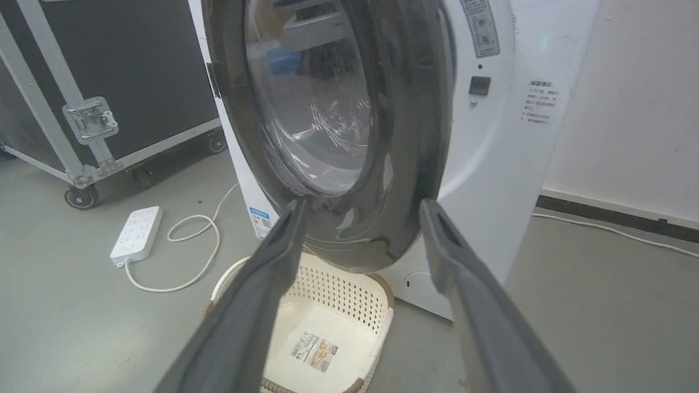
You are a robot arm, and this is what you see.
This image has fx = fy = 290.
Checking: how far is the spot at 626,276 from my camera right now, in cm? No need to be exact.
I'd estimate 65 cm.
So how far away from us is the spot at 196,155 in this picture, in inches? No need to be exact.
Around 55 in.
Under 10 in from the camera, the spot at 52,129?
no
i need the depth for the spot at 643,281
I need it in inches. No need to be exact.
25 in from the camera.
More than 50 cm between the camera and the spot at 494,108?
no
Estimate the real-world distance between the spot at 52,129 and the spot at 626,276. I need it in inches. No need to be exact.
roughly 63 in
